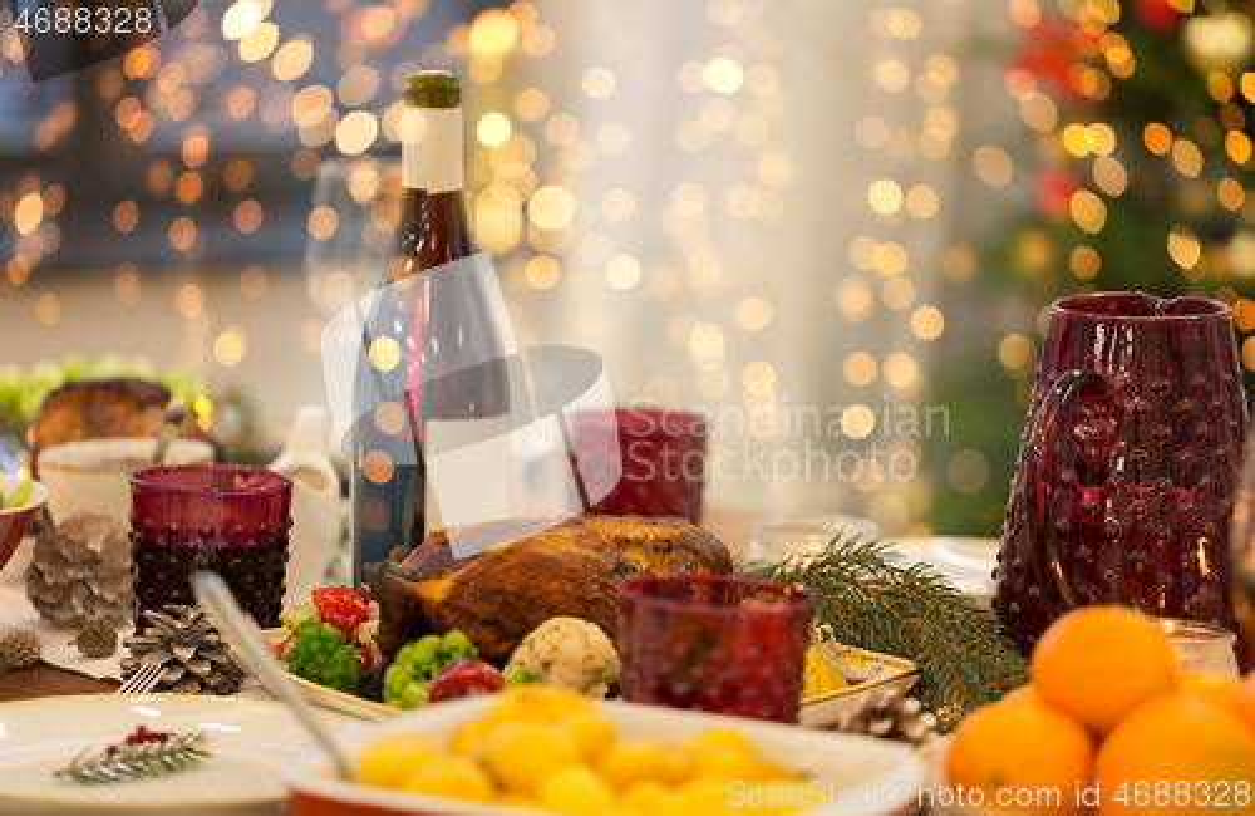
the depth at the wine bottle @ 425,342?
Answer:
132.7 cm.
Is it more than 100 cm from the camera to the bowl of boiled potato @ 601,762?
Answer:
No.
Estimate how far from the lens the serving platter @ 806,714 is.
Answer:
96.6 cm.
How far would I have to move to get from the bowl of boiled potato @ 601,762 to the serving platter @ 806,714 in a straight line?
Answer:
19.7 cm.
Given the green pine needle @ 909,621 and the spoon @ 262,659, return the one farther from the camera.
Answer:
The green pine needle.
Find the depth of point 417,244.
Answer:
129.4 cm.
